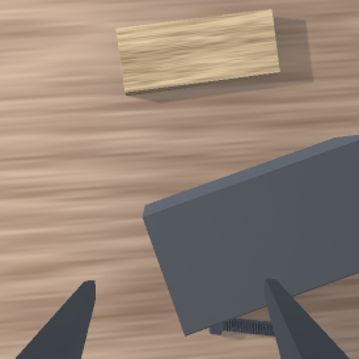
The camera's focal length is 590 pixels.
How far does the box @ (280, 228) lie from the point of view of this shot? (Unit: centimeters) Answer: about 25.2 cm
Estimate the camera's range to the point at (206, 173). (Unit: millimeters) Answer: about 320 mm
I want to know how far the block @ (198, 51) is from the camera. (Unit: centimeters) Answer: about 30.1 cm
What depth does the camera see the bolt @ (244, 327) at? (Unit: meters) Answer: about 0.315 m
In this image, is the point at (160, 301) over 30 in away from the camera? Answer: no
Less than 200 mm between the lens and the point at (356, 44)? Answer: no
